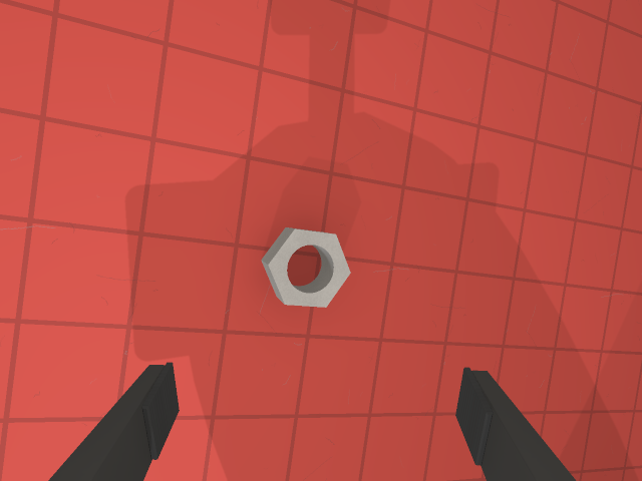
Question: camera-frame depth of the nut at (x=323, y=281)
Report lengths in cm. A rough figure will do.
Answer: around 22 centimeters

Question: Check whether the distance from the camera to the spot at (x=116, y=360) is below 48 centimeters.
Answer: yes

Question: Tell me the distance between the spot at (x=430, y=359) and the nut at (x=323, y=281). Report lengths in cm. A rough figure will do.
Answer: around 10 centimeters

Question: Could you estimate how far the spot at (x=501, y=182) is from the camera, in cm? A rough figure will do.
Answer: around 26 centimeters

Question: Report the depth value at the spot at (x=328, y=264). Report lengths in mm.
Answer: around 218 millimeters

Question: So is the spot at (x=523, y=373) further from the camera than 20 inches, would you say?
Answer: no

